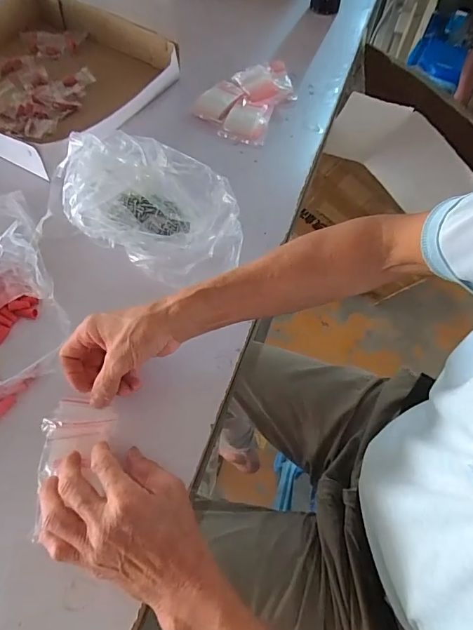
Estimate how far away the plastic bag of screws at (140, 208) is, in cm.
51.0
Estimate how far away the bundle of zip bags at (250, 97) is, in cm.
69.7
